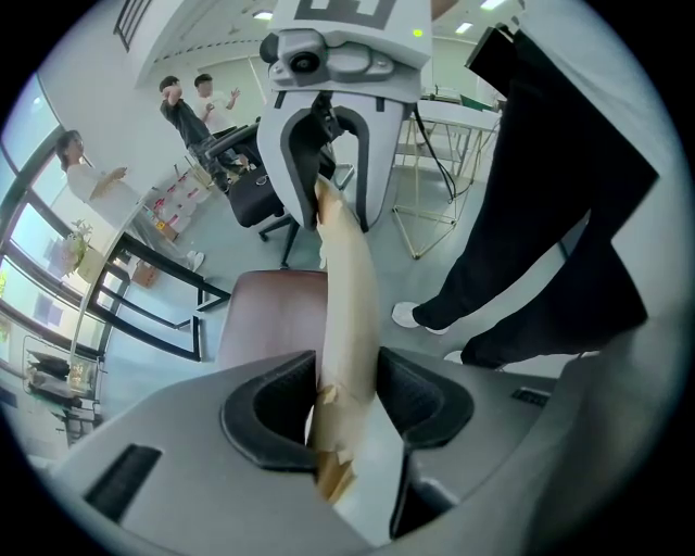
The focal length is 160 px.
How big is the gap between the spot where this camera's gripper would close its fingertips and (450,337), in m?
0.739

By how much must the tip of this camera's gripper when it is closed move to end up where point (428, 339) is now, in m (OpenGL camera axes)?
(0.364, -0.240, -0.539)

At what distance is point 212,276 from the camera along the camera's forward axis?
1124mm

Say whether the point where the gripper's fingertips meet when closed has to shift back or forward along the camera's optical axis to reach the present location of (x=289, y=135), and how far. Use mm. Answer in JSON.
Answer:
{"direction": "back", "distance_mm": 20}

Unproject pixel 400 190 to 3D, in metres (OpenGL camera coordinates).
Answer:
(0.434, 0.648, -1.160)

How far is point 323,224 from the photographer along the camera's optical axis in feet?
0.364

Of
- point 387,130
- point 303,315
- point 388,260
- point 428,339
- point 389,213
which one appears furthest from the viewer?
point 389,213

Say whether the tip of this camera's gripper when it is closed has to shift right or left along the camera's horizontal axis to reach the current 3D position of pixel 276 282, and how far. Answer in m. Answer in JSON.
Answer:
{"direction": "left", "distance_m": 0.193}

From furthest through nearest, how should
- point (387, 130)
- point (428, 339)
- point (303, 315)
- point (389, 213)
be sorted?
point (389, 213)
point (428, 339)
point (303, 315)
point (387, 130)

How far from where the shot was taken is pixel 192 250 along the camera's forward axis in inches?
54.70

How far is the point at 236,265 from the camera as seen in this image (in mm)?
1117

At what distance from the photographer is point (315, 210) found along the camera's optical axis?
119 millimetres

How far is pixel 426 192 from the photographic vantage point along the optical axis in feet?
3.592

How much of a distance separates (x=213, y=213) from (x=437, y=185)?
8.109ft

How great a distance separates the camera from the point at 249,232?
1275 millimetres

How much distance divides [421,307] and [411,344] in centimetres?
19.0

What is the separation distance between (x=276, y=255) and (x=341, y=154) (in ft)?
4.220

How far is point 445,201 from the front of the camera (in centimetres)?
101.9

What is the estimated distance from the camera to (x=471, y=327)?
630 mm

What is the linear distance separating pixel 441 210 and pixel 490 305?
68.6 cm

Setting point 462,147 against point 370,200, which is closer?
point 370,200

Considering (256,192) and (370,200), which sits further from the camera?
(256,192)

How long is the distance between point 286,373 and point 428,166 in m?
1.763

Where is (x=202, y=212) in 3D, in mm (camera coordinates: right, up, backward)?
(-2004, 865, -1801)

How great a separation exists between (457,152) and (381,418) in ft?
6.627

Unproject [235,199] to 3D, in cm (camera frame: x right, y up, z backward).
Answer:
(-56.6, 38.5, -71.3)

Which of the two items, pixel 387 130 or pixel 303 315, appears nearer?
pixel 387 130
